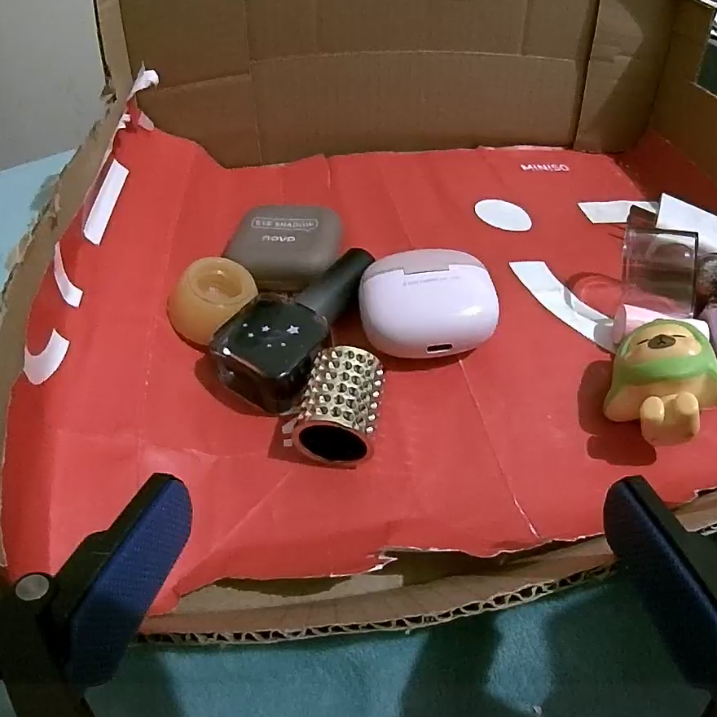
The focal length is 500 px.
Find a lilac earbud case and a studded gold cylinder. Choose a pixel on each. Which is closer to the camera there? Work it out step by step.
Lilac earbud case: at (429, 312), depth: about 17.5 cm
Studded gold cylinder: at (335, 406), depth: about 14.7 cm
Compare the depths: 14.7 < 17.5
Answer: studded gold cylinder
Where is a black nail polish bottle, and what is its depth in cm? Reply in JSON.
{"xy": [276, 339], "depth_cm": 16.7}
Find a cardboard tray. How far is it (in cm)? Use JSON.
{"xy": [366, 54], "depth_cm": 25.7}
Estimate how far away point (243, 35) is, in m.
0.232
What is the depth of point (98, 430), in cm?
13.7
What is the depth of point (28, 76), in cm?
96.3
